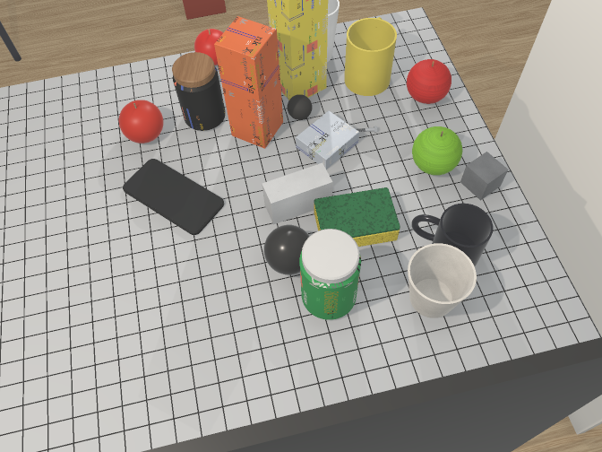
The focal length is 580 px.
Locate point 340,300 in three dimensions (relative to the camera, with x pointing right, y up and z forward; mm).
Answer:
(52, -97, 749)

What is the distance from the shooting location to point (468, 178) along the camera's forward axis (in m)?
0.90

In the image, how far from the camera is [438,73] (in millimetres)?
952

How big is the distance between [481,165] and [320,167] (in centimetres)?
24.6

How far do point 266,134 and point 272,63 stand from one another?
0.13 metres

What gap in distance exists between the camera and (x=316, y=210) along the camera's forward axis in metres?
0.85

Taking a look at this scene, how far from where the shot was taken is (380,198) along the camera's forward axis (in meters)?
0.86

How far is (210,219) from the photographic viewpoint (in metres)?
0.89

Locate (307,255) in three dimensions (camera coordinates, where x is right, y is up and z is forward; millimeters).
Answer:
(8, -36, 712)

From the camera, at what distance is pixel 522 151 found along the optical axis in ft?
4.84

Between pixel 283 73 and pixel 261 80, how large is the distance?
14.7 centimetres

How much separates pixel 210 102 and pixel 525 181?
924 millimetres

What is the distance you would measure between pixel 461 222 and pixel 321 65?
36.0cm

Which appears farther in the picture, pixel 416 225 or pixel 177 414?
pixel 416 225

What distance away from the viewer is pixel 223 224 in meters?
0.89

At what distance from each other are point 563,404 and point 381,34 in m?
0.65

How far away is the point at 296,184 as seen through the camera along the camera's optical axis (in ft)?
2.80

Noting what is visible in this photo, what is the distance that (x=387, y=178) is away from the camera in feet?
3.04

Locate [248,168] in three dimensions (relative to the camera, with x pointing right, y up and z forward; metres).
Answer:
(-0.086, 0.095, 0.944)
